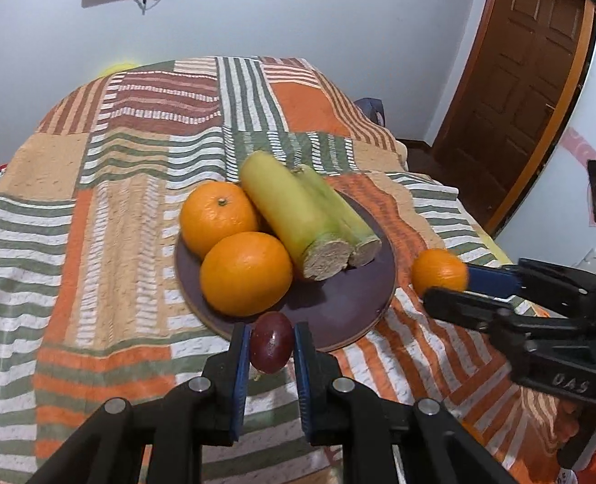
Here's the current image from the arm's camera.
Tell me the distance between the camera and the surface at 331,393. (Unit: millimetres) About 72 mm.
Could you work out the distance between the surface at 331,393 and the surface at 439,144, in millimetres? About 2322 mm.
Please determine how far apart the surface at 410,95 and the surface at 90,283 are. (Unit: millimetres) About 2032 mm.
